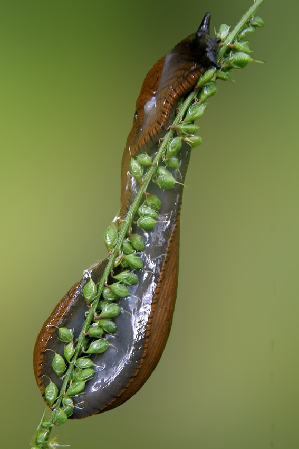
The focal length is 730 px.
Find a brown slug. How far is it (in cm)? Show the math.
Position in the image: (157, 254)
Opposite edges: (94, 412), (208, 13)
Apparent size = √((208 − 94)² + (412 − 13)²) = 415 px
True size ≈ 9.8 cm
Depth = focal length × true size / apparent size = 730 × 9.8 / 415 = 17.2 cm
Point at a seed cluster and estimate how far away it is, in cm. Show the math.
Position in the image: (132, 245)
Opposite edges: (34, 448), (256, 17)
Apparent size = √((256 − 34)² + (448 − 17)²) = 485 px
True size ≈ 11.4 cm
Depth = focal length × true size / apparent size = 730 × 11.4 / 485 = 17.2 cm
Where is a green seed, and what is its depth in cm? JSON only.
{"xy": [110, 237], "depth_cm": 16.9}
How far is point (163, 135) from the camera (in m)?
0.17
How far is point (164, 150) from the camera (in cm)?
16.6
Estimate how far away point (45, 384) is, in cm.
17.7
